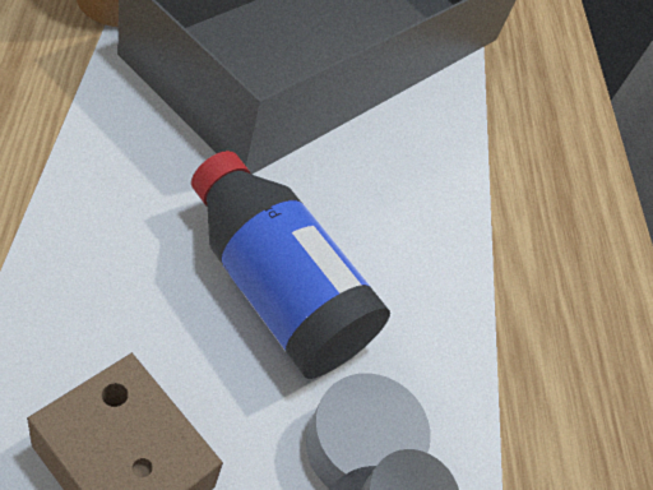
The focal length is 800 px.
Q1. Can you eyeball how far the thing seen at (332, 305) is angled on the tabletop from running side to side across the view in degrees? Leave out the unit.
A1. 53

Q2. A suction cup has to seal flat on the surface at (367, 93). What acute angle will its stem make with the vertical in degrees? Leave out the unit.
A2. 90

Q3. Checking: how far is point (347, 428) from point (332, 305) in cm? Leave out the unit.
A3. 5.6

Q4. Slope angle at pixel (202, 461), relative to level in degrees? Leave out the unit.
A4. 0

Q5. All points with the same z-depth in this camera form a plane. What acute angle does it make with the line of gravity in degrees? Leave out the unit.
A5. 51

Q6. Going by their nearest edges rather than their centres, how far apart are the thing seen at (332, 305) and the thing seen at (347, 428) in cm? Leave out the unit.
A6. 1.2

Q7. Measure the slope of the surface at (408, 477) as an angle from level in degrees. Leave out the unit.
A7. 0

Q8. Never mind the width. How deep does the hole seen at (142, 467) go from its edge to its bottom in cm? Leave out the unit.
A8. 0.5

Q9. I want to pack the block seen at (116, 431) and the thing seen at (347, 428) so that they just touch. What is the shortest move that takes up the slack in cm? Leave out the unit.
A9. 4.6

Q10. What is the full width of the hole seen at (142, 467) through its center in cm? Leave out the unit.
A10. 0.8

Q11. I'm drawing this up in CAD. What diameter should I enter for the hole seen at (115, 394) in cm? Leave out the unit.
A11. 1.1

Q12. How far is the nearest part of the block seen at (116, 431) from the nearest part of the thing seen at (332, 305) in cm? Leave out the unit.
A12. 6.0

